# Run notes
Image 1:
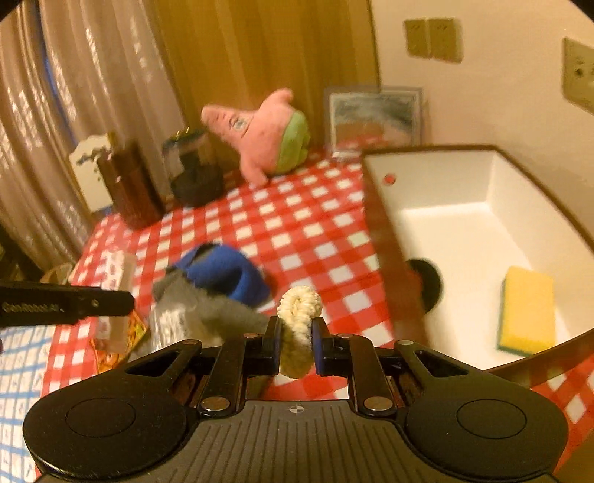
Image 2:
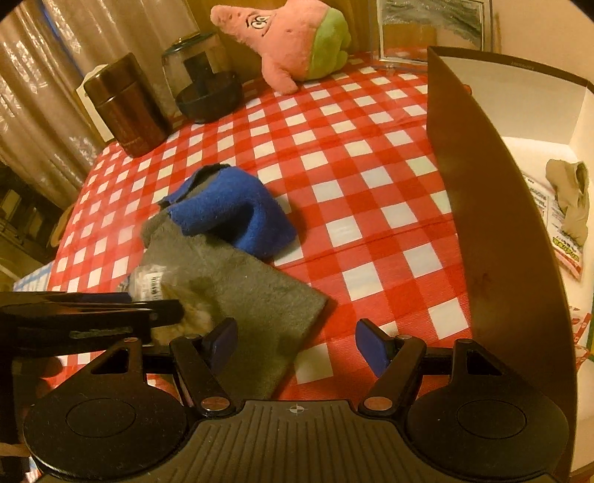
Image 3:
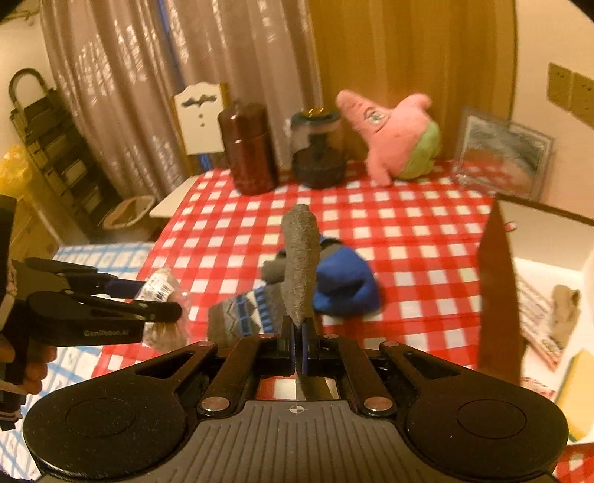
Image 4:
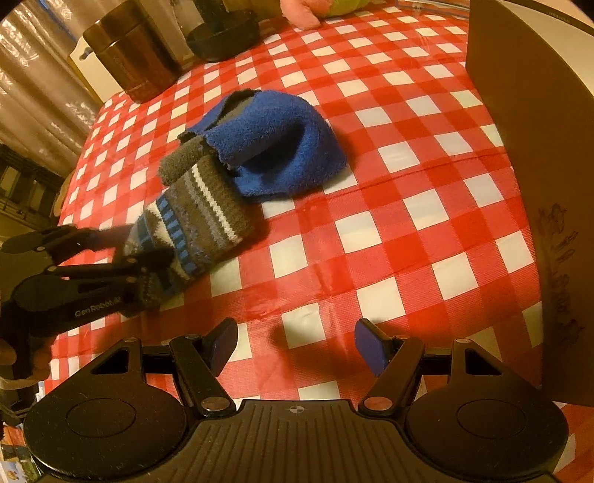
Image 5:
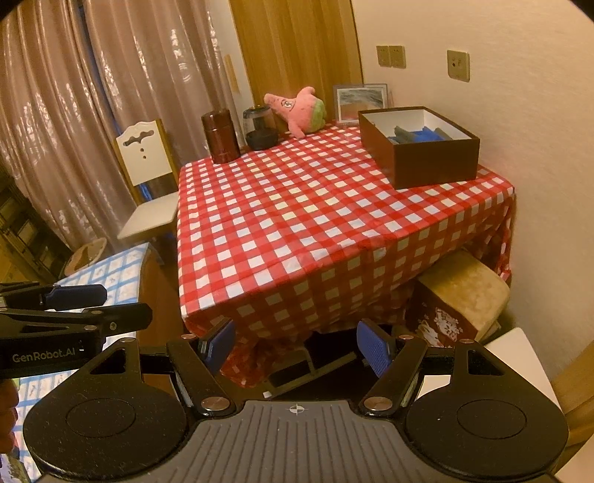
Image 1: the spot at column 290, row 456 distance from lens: 4.1 centimeters
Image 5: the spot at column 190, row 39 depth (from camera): 127.6 centimeters
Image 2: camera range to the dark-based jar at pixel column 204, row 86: 38.7 centimeters
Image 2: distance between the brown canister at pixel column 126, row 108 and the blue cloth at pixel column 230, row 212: 36.6 centimeters
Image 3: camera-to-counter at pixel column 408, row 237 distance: 44.6 centimeters
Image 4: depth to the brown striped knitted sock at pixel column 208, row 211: 21.0 centimeters
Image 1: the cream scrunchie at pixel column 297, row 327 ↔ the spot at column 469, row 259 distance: 32.2 centimeters
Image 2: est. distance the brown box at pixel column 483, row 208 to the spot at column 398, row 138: 18.4 centimeters
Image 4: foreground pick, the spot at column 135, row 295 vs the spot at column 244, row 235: the spot at column 135, row 295
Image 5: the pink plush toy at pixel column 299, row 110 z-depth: 94.4 centimeters
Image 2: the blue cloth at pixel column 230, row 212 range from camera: 21.2 centimeters
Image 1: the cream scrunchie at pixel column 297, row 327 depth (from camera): 12.9 centimeters
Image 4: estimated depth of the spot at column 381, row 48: 26.8 centimeters
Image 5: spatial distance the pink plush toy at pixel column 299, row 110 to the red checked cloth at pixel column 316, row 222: 59.9 centimeters
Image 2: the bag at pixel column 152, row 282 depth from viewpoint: 18.6 centimeters
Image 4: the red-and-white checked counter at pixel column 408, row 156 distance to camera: 20.2 centimeters
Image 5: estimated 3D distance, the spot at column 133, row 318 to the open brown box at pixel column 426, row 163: 63.7 centimeters
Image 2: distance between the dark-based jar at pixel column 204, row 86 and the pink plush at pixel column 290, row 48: 15.5 centimeters
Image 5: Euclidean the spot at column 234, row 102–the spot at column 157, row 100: 52.1 centimeters
